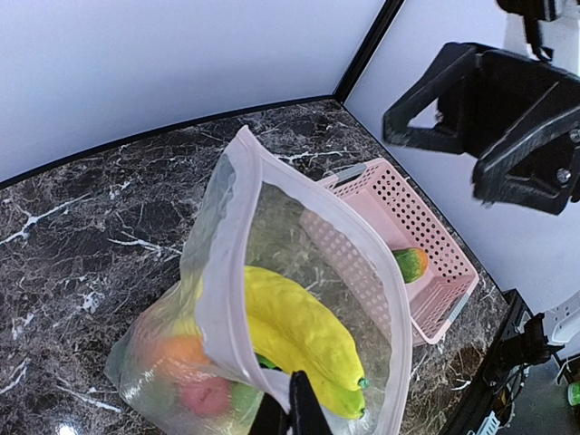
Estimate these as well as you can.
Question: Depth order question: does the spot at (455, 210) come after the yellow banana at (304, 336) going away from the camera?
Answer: yes

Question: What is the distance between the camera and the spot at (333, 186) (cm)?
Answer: Maybe 50.0 centimetres.

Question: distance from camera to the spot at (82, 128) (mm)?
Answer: 431 millimetres from the camera.

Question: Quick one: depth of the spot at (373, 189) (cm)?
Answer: It's about 60.3 centimetres away.

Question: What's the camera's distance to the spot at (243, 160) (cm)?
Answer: I'd estimate 13.0 centimetres.

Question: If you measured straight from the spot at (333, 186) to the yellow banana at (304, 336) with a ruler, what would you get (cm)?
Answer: That's roughly 35.9 centimetres.

